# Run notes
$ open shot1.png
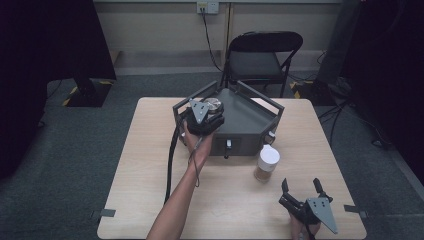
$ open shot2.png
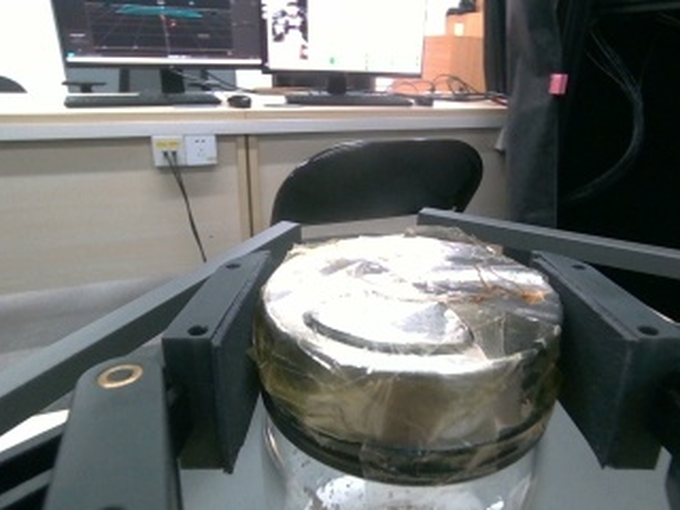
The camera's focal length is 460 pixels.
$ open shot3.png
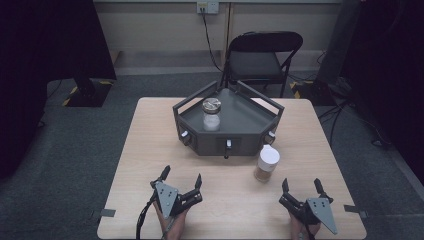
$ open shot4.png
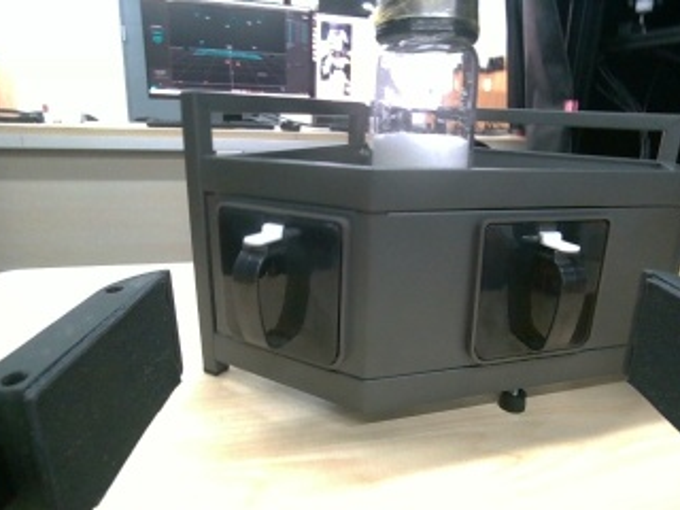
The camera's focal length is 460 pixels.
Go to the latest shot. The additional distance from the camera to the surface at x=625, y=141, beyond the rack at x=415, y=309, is 1.19 m.
